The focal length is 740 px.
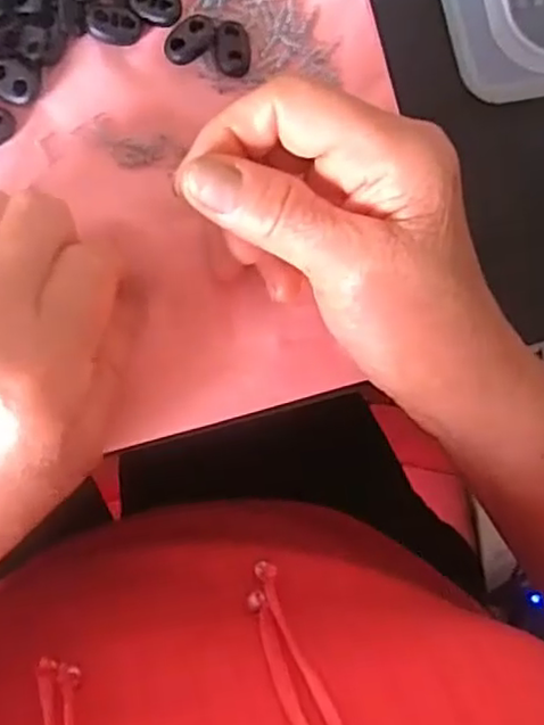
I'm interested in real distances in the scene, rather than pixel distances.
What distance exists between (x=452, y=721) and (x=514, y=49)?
227 mm

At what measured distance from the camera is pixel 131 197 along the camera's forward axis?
0.29 meters

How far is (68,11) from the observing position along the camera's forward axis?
28.1cm

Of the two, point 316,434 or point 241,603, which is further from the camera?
point 316,434

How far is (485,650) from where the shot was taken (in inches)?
10.21

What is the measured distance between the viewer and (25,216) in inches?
9.14

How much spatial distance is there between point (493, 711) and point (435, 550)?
0.32m

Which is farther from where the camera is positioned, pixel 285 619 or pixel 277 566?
pixel 277 566

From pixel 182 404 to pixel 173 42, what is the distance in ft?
0.47

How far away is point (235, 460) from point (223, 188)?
37.4 cm

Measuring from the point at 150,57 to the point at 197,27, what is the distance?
0.072ft

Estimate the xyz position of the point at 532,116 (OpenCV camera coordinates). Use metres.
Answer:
(0.116, -0.110, 0.332)

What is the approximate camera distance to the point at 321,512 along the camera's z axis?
398mm

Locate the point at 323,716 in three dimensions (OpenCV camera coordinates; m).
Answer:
(0.016, 0.113, 0.238)

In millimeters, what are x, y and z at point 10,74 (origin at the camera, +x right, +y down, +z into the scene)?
(-99, -109, 275)

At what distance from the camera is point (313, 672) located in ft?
0.83

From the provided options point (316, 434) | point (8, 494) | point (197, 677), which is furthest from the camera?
point (316, 434)

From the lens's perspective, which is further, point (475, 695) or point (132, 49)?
point (132, 49)

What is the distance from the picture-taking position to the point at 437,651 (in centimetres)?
25.8

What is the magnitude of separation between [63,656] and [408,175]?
0.21m

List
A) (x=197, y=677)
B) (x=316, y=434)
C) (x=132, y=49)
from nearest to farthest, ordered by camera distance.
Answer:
(x=197, y=677)
(x=132, y=49)
(x=316, y=434)

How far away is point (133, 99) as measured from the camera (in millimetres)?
291

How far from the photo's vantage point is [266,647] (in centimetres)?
27.0
